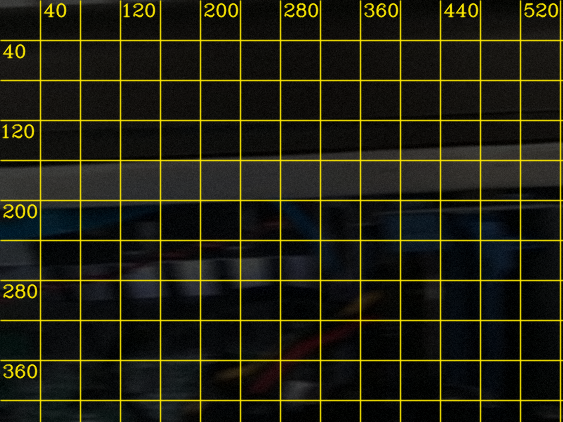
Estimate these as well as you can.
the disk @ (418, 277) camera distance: 0.17 metres
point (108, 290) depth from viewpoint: 0.23 metres
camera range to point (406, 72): 0.13 metres
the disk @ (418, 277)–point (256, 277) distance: 0.08 metres
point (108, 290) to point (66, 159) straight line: 0.10 metres
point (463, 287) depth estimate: 0.20 metres
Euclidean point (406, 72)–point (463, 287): 0.10 metres
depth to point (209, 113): 0.14 metres
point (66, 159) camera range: 0.15 metres
